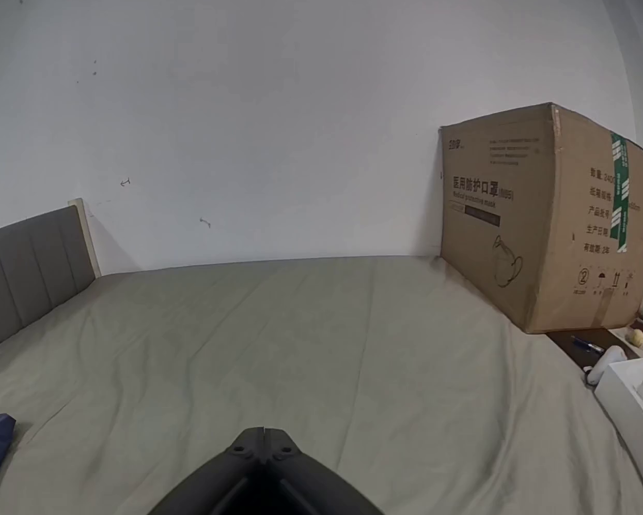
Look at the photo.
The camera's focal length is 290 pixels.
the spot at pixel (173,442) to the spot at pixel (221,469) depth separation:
237 mm
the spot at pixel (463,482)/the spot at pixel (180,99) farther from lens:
The spot at pixel (180,99)
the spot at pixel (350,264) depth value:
1036 mm
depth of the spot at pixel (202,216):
1097 mm
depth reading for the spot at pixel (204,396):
399 mm
